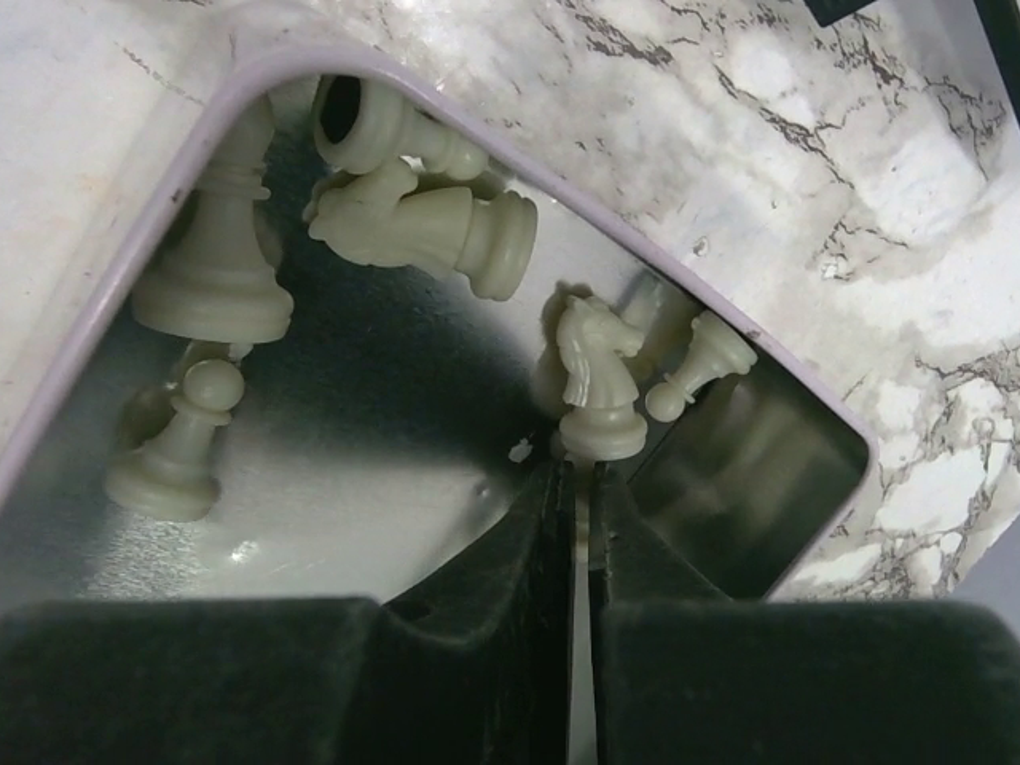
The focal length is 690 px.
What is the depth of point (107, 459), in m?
0.110
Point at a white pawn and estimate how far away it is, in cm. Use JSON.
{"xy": [160, 478], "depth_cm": 10.5}
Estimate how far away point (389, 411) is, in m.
0.130
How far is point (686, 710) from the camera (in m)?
0.031
